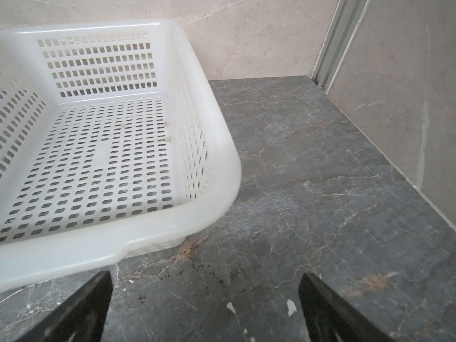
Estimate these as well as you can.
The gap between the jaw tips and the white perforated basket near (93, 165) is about 218 mm.
